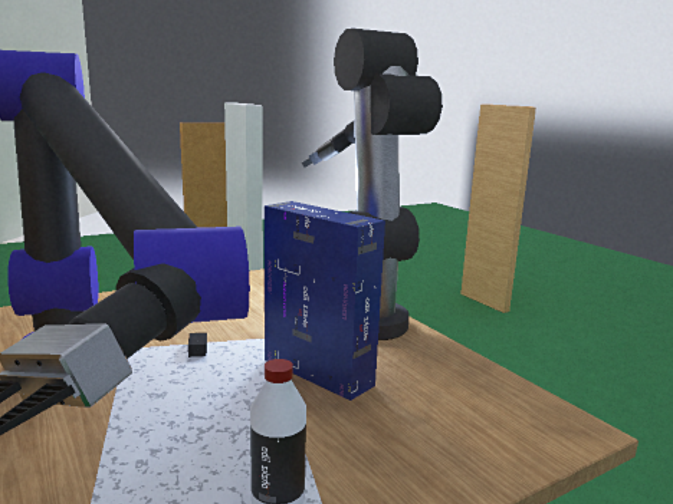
Input: farther from camera: the box at pixel (x=324, y=295) or the bottle at pixel (x=278, y=442)? Format: JSON
Output: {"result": "box"}
Input: depth check: the surface at (x=575, y=442) vs the surface at (x=56, y=263), which is farther
Format: JSON
Output: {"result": "surface at (x=56, y=263)"}
Input: How far from the camera would you say the surface at (x=258, y=498) is? In mm, please. Format: JSON
Output: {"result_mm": 612}
